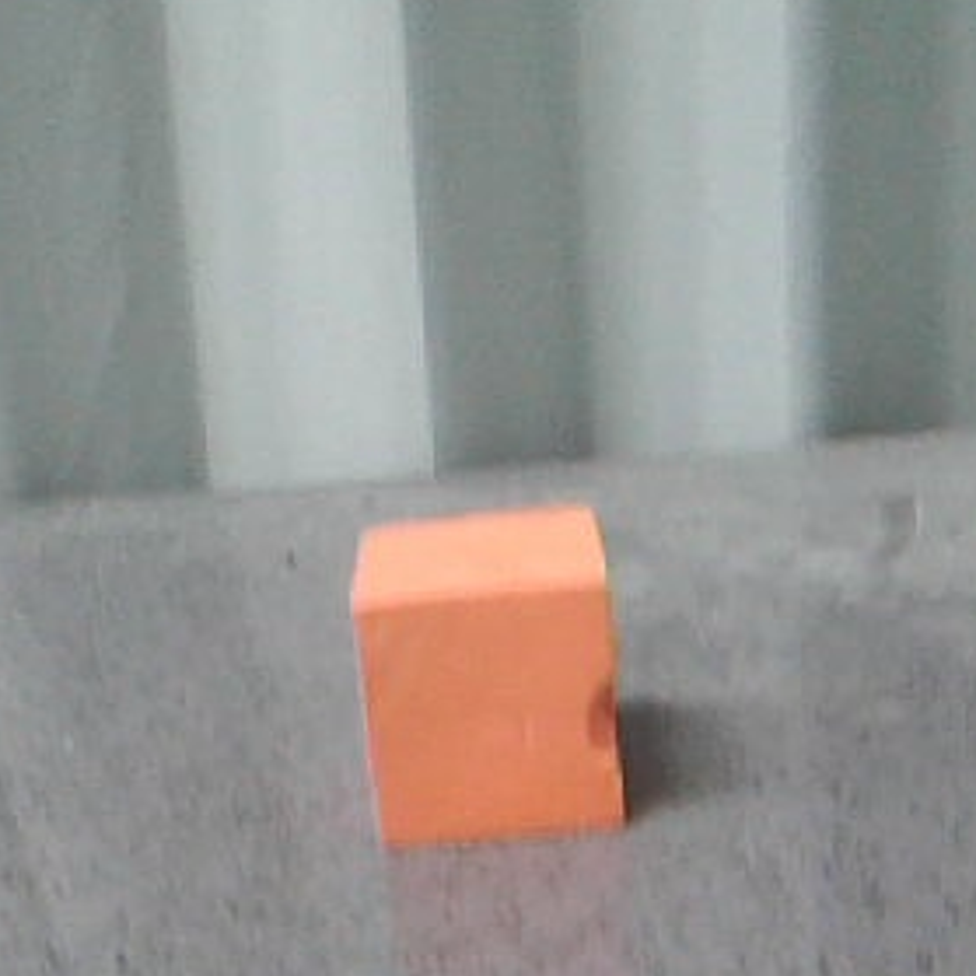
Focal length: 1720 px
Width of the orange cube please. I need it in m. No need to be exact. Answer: 0.06 meters
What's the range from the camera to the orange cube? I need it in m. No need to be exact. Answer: 0.40 meters
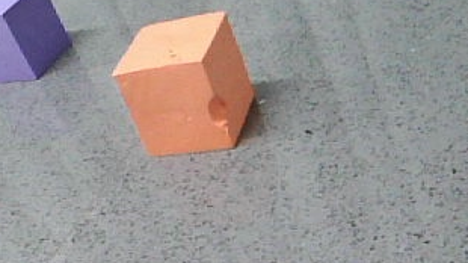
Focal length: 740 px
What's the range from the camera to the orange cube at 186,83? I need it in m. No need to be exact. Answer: 0.43 meters
